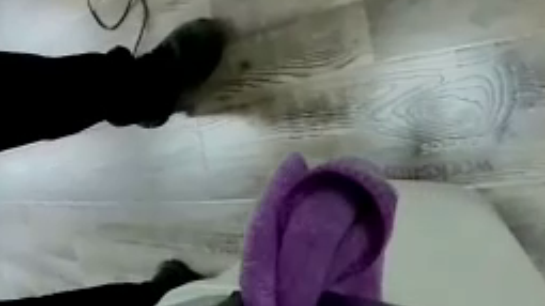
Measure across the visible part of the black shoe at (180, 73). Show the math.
Actual size: about 9.9 cm
Endpoints: (157, 50), (195, 88)
Apparent size = sqrt((195 - 157)^2 + (88 - 50)^2) = 54 px
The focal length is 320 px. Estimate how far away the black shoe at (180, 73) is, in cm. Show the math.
Distance from the camera = focal length * actual size / apparent size = 320 * 9.9 / 54 = 58.7 cm
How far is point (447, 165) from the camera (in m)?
0.45
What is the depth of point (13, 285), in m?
1.24
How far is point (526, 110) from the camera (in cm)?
39.0
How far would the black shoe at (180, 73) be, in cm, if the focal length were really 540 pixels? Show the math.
Distance from the camera = focal length * actual size / apparent size = 540 * 9.9 / 54 = 99.0 cm
